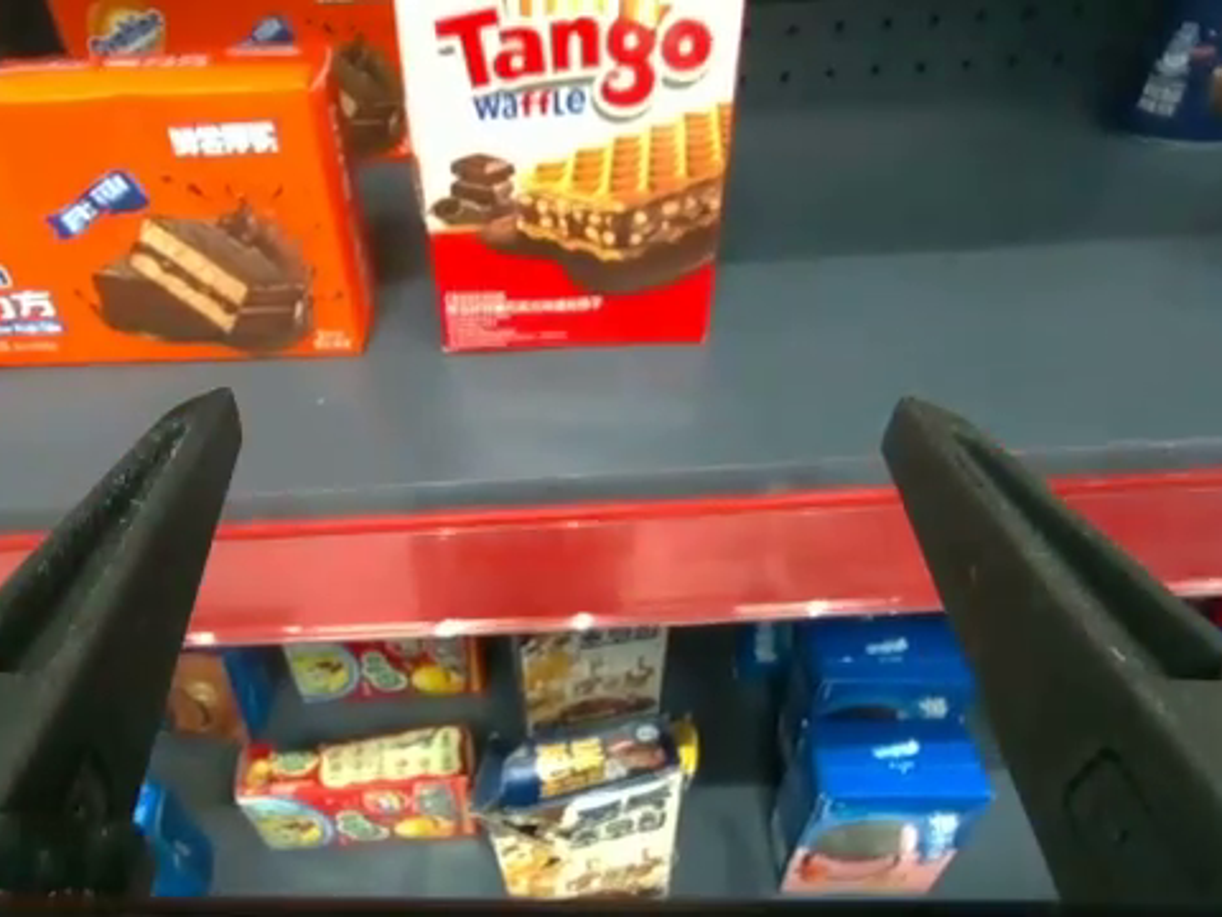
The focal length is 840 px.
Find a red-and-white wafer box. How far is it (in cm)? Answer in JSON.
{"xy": [574, 166], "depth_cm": 25.9}
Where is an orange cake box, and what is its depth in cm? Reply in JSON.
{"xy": [92, 205], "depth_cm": 26.9}
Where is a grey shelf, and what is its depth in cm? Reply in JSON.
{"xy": [828, 383], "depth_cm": 28.5}
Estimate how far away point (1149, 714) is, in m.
0.07
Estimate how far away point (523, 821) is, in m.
0.44
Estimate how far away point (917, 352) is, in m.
0.30
